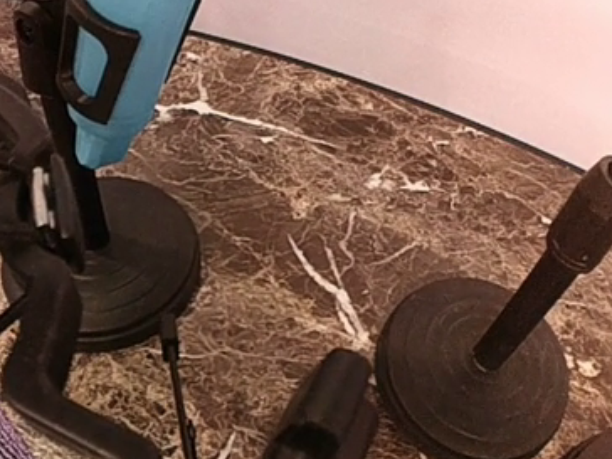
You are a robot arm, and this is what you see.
<question>does pixel <283, 303> sit closer to the lens than the stand located at <306, 439> does</question>
<answer>No.</answer>
<question>What's the z-distance of pixel <29, 152> from the camera?</question>
<answer>That's 8.0 centimetres.</answer>
<question>distance from camera to pixel <26, 125>?</question>
<answer>8.3 centimetres or so.</answer>
<question>Tell which is farther away: pixel <604, 194> or pixel <362, 332>.</question>
<answer>I think pixel <362, 332>.</answer>
<question>How much distance separates the camera from pixel <338, 242>?</question>
<answer>Depth: 34.0 centimetres.</answer>
<question>How far away from the viewer does pixel <580, 355> sit?</question>
<answer>Roughly 31.3 centimetres.</answer>
